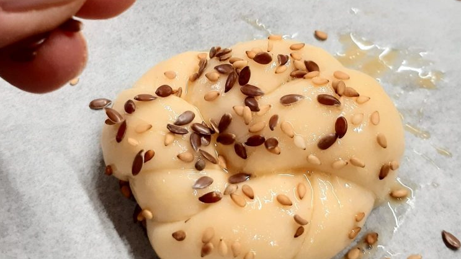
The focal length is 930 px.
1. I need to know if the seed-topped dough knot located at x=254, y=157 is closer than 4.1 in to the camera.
nope
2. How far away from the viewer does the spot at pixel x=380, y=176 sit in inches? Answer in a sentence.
Looking through the camera, the spot at pixel x=380, y=176 is about 7.6 in away.
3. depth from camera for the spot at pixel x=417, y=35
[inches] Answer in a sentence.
The spot at pixel x=417, y=35 has a depth from the camera of 9.1 in.
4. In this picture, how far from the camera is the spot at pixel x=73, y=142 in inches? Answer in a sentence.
The distance between the lens and the spot at pixel x=73, y=142 is 8.0 in.
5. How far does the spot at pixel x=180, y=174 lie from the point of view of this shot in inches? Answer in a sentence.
The range from the camera to the spot at pixel x=180, y=174 is 7.4 in.
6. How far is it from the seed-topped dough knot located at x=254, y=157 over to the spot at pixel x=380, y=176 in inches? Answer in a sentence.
A straight line from the seed-topped dough knot located at x=254, y=157 to the spot at pixel x=380, y=176 would be 1.1 in long.
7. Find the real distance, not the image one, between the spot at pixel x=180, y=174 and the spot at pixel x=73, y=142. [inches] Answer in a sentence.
As the crow flies, the spot at pixel x=180, y=174 to the spot at pixel x=73, y=142 is 1.2 in.
